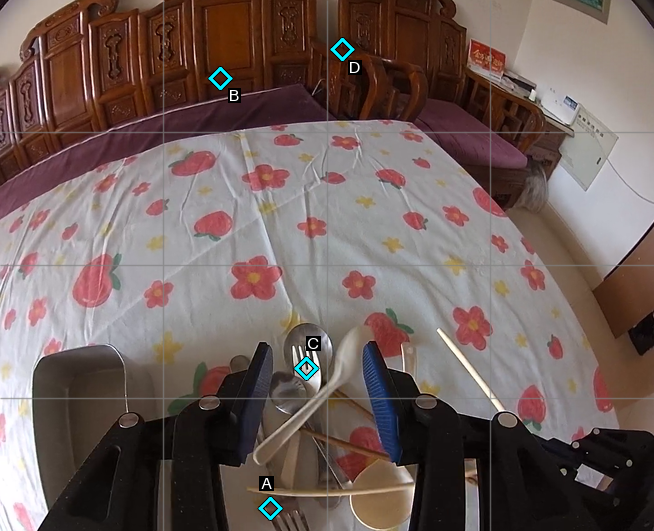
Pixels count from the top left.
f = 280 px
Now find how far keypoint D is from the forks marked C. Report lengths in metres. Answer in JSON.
{"answer_m": 0.894}
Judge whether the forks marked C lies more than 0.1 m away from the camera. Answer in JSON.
{"answer": true}
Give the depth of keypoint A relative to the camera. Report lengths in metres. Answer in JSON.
{"answer_m": 0.144}
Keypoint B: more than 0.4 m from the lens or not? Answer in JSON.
{"answer": true}
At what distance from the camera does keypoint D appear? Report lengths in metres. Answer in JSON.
{"answer_m": 0.681}
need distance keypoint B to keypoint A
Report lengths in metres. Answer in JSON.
{"answer_m": 1.212}
